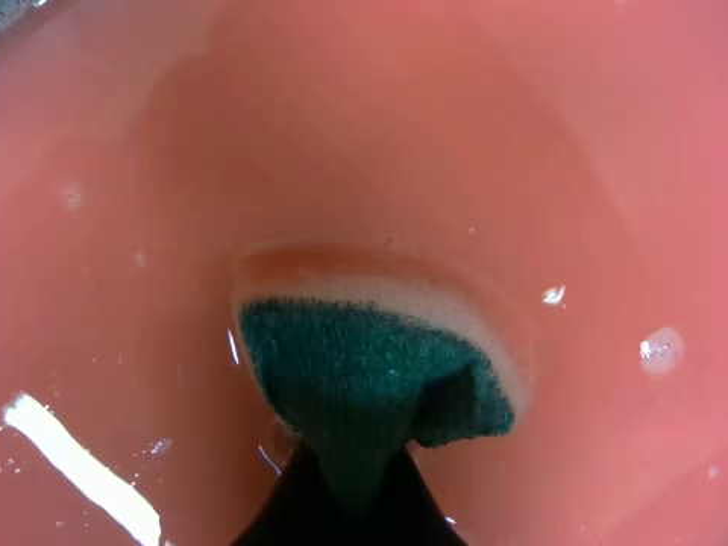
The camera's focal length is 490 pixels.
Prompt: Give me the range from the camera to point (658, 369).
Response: 9.7 centimeters

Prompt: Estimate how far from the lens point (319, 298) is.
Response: 8.7 centimeters

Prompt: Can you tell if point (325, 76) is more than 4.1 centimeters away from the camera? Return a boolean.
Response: true

